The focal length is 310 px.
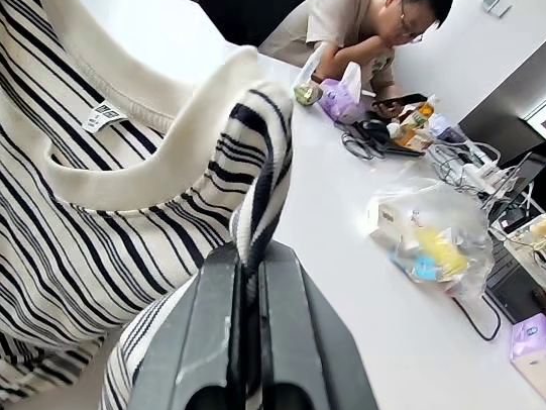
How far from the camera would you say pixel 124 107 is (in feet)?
0.474

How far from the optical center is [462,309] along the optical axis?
566 mm

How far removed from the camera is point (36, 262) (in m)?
0.157

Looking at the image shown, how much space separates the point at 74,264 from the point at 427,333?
491 millimetres

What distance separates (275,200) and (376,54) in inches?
47.81

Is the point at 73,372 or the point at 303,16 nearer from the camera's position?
the point at 73,372

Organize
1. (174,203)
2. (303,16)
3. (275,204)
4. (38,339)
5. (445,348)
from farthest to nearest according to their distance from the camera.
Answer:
(303,16) → (445,348) → (38,339) → (174,203) → (275,204)

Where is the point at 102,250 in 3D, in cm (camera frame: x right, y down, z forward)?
(-8.4, 2.3, 14.5)

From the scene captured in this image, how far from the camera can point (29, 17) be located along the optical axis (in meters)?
0.141

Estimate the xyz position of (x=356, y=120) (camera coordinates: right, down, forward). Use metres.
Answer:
(0.243, -0.244, 0.934)

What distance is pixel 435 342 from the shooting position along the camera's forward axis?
0.463 meters

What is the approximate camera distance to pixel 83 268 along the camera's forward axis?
0.487 feet

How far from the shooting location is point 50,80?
5.84 inches

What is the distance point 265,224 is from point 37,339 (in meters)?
0.185

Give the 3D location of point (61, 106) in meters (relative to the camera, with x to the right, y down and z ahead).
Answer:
(-0.104, -0.048, 0.150)

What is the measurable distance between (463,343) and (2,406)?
1.938ft

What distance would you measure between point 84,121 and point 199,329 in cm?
13.6

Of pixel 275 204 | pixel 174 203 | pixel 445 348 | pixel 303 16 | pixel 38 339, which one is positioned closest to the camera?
pixel 275 204

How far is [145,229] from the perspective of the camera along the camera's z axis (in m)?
0.132

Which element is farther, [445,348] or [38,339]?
[445,348]

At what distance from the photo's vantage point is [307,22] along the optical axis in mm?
1172

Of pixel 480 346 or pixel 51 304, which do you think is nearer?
pixel 51 304

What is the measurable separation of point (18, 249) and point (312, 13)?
3.974 ft
